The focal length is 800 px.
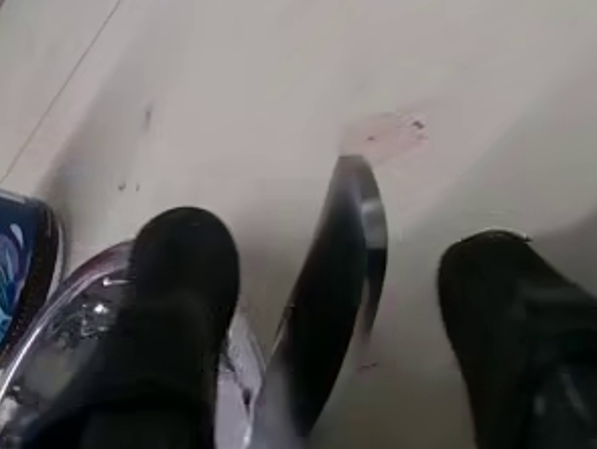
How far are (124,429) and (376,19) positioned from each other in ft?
0.392

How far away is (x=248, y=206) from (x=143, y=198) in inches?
2.30

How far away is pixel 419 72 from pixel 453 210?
0.102 feet

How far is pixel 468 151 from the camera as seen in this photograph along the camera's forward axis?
133mm

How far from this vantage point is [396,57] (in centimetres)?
15.6

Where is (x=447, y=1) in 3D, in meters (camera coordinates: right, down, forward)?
(0.028, -0.041, 0.149)

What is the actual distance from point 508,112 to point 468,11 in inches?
0.99

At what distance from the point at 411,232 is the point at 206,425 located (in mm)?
75

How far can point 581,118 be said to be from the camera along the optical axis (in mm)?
118

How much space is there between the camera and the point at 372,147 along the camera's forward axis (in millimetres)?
153

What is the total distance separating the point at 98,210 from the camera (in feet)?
0.836

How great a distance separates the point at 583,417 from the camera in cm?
6.4

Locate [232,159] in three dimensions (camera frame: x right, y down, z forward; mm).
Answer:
(-16, -16, 195)

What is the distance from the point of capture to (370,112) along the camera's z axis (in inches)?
6.18

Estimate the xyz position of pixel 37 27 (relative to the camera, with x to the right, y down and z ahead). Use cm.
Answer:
(-12.9, -9.7, 38.8)

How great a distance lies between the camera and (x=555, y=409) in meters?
0.068

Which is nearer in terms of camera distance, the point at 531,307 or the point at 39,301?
the point at 531,307

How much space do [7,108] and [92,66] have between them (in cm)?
10.9

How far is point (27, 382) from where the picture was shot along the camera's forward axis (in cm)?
18.7
